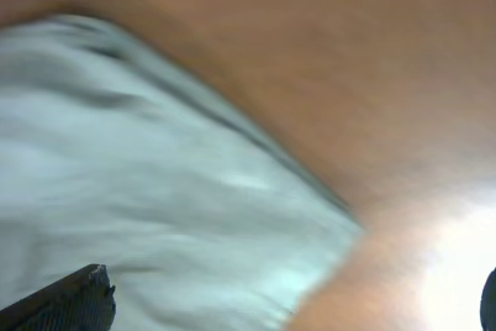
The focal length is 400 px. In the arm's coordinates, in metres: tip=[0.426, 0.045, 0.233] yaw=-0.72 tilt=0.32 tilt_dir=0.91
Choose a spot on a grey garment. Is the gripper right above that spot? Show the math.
Grey garment: at (86, 161)
Going straight down, the gripper lands at: (303, 149)
Gap right in the picture ≈ -0.188 m
Gap up in the picture ≈ -0.013 m
Picture right, in the arm's axes = (cos(yaw), sin(yaw)) = (cos(-0.72), sin(-0.72)) = (0.752, -0.659)
Picture up, in the arm's axes = (-sin(yaw), cos(yaw)) = (0.659, 0.752)
Move = gap right · picture right + gap up · picture up = -0.188 · (0.752, -0.659) + (-0.013) · (0.659, 0.752) = (-0.150, 0.114) m
Target = tip + move = (0.426, 0.045) + (-0.150, 0.114) = (0.276, 0.159) m
Length of the move = √((-0.150)² + 0.114²) = 0.188 m
Lined up (within 0.02 m)? 0.188 ≥ 0.02, so no
